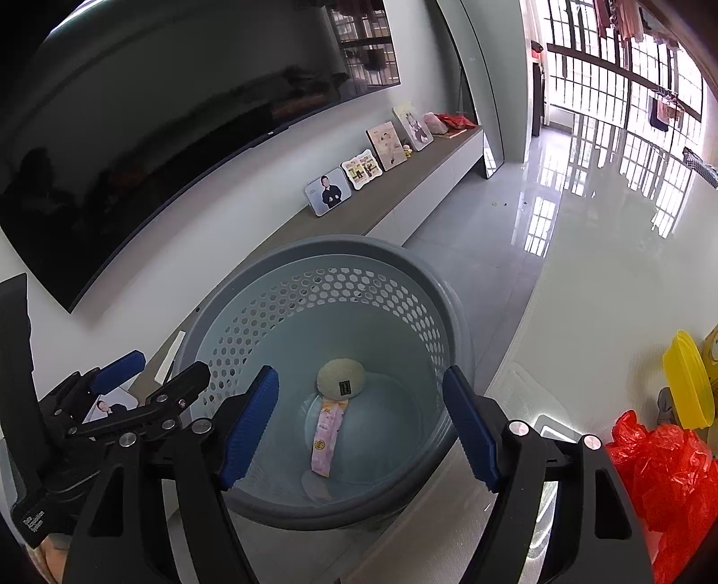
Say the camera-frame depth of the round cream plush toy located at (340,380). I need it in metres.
0.409 m.
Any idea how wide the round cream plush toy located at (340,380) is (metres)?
0.073 m.
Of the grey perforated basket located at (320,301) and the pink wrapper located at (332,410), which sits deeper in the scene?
The pink wrapper.
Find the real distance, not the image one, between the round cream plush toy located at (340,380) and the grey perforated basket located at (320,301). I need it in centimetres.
14.0 cm.
